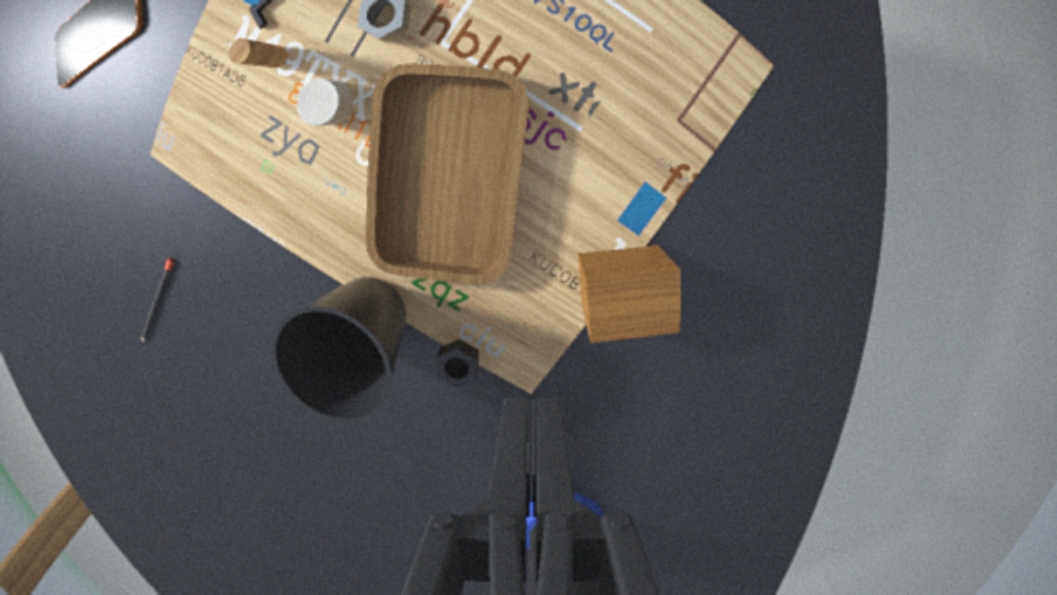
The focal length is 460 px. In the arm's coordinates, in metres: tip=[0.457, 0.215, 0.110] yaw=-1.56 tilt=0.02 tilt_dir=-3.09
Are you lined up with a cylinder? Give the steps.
Cylinder: at (324, 101)
Where the gripper would land: (531, 258)
Gap right in the picture ~ -0.142 m
Gap up in the picture ~ 0.123 m
Picture right, in the arm's axes = (cos(yaw), sin(yaw)) = (cos(-1.56), sin(-1.56)) = (0.011, -1.000)
Picture up, in the arm's axes = (-sin(yaw), cos(yaw)) = (1.000, 0.011)
Move = gap right * picture right + gap up * picture up = -0.142 * (0.011, -1.000) + 0.123 * (1.000, 0.011) = (0.121, 0.143) m
Goal = tip + move = (0.457, 0.215) + (0.121, 0.143) = (0.578, 0.358) m
Length of the move = sqrt(0.121**2 + 0.143**2) = 0.187 m
Lined up (within 0.02 m)? 0.187 >= 0.02, so no
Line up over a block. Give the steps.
Block: at (630, 293)
Where the gripper would land: (531, 258)
Gap right in the picture ~ 0.064 m
Gap up in the picture ~ -0.005 m
Picture right, in the arm's axes = (cos(yaw), sin(yaw)) = (cos(-1.56), sin(-1.56)) = (0.011, -1.000)
Picture up, in the arm's axes = (-sin(yaw), cos(yaw)) = (1.000, 0.011)
Move = gap right * picture right + gap up * picture up = 0.064 * (0.011, -1.000) + (-0.005) * (1.000, 0.011) = (-0.004, -0.064) m
Goal = tip + move = (0.457, 0.215) + (-0.004, -0.064) = (0.453, 0.151) m
Length of the move = sqrt((-0.004)**2 + (-0.064)**2) = 0.064 m
Lined up before the move (within 0.02 m)? 0.064 >= 0.02, so no
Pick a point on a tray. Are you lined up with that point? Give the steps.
Tray: at (445, 171)
Where the gripper would land: (531, 258)
Gap right in the picture ~ -0.062 m
Gap up in the picture ~ 0.067 m
Picture right, in the arm's axes = (cos(yaw), sin(yaw)) = (cos(-1.56), sin(-1.56)) = (0.011, -1.000)
Picture up, in the arm's axes = (-sin(yaw), cos(yaw)) = (1.000, 0.011)
Move = gap right * picture right + gap up * picture up = -0.062 * (0.011, -1.000) + 0.067 * (1.000, 0.011) = (0.066, 0.063) m
Goal = tip + move = (0.457, 0.215) + (0.066, 0.063) = (0.523, 0.278) m
Length of the move = sqrt(0.066**2 + 0.063**2) = 0.091 m
Lined up (within 0.02 m)? 0.091 >= 0.02, so no
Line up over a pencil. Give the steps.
Pencil: at (157, 296)
Where the gripper would land: (531, 258)
Gap right in the picture ~ -0.371 m
Gap up in the picture ~ -0.031 m
Picture right, in the arm's axes = (cos(yaw), sin(yaw)) = (cos(-1.56), sin(-1.56)) = (0.011, -1.000)
Picture up, in the arm's axes = (-sin(yaw), cos(yaw)) = (1.000, 0.011)
Move = gap right * picture right + gap up * picture up = -0.371 * (0.011, -1.000) + (-0.031) * (1.000, 0.011) = (-0.035, 0.371) m
Goal = tip + move = (0.457, 0.215) + (-0.035, 0.371) = (0.422, 0.586) m
Length of the move = sqrt((-0.035)**2 + 0.371**2) = 0.373 m
Lined up before the move (within 0.02 m)? 0.373 >= 0.02, so no
